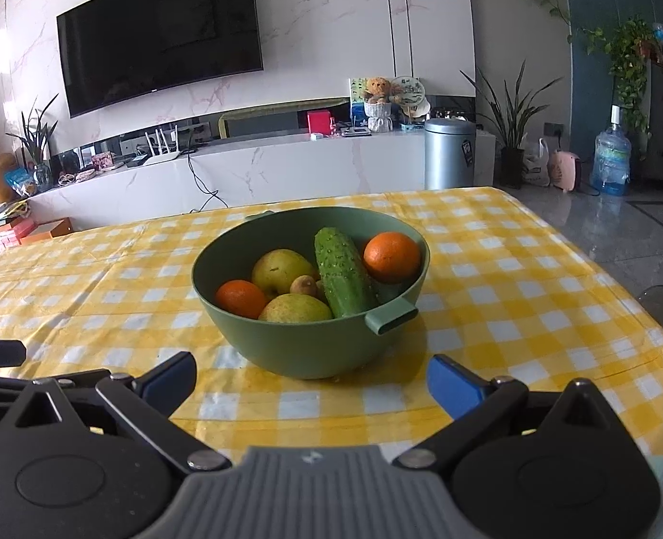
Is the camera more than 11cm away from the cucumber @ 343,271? Yes
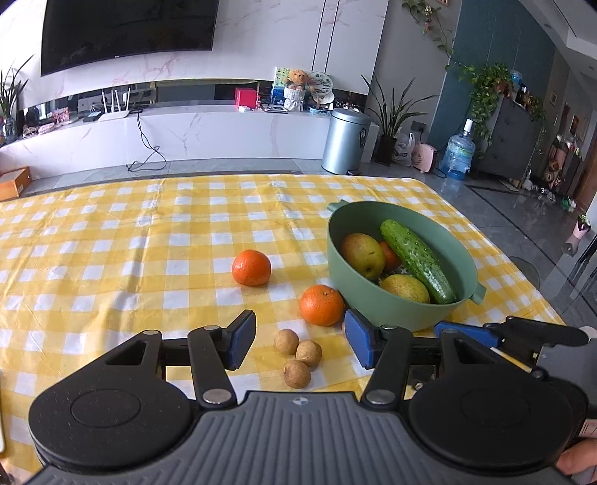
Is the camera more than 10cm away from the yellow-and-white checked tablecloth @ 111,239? Yes
